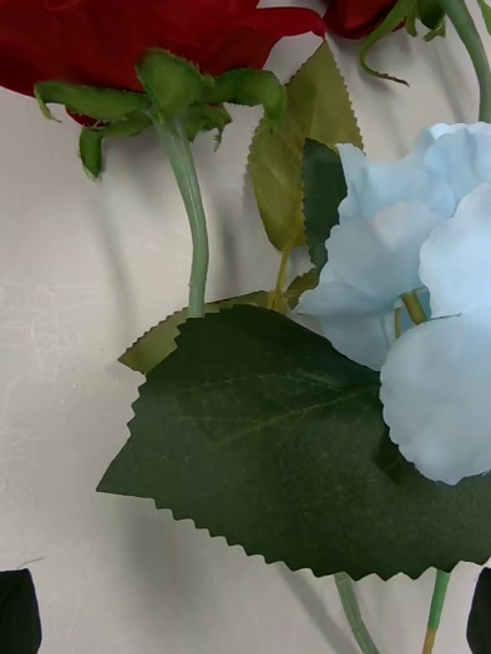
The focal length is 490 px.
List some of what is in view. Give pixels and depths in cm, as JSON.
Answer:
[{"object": "big serrated green leaf", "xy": [297, 444], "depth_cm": 10.6}]

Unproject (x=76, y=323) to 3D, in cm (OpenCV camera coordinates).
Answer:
(-5.5, -0.1, 16.2)

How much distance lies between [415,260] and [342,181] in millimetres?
52

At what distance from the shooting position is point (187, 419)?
10.7 centimetres

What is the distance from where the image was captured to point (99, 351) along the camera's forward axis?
0.536 feet

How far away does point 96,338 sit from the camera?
163mm

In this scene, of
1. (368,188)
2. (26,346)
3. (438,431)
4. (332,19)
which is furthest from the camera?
(332,19)

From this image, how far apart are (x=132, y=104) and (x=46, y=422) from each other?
10.0 centimetres

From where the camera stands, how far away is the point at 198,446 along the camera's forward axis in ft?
0.34

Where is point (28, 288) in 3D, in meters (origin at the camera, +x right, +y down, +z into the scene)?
(-0.069, -0.012, 0.157)

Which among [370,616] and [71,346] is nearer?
[71,346]

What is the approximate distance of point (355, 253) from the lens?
0.11 meters

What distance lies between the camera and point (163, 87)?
0.10 metres

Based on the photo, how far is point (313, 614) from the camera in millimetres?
185

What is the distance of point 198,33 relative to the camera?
0.363ft

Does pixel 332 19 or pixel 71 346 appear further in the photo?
pixel 332 19

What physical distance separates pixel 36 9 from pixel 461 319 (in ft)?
0.34

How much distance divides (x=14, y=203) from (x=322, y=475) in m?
0.13
